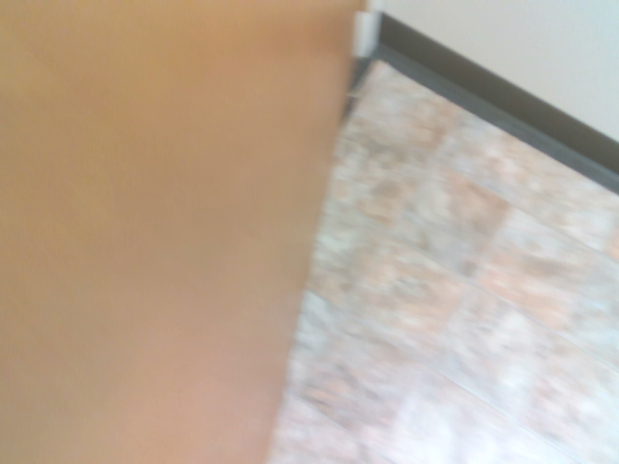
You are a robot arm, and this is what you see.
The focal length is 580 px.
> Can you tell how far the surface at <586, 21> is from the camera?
approx. 1.09 metres
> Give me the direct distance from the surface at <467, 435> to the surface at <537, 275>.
approx. 0.37 metres
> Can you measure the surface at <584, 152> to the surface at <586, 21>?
approx. 0.31 metres
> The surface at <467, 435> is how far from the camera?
approx. 1.19 metres
